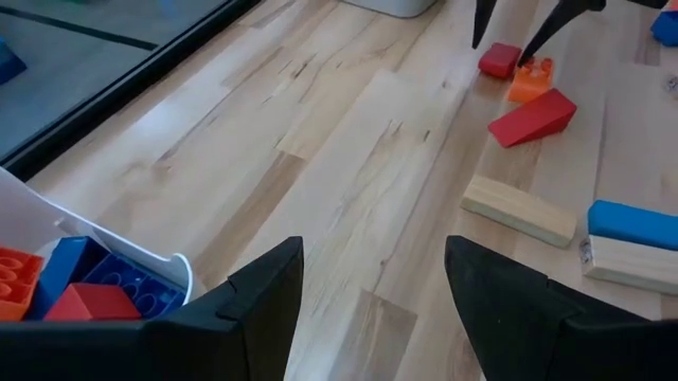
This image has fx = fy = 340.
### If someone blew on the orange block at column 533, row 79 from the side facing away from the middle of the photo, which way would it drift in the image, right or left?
left

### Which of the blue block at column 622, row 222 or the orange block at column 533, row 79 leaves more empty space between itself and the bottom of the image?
the orange block

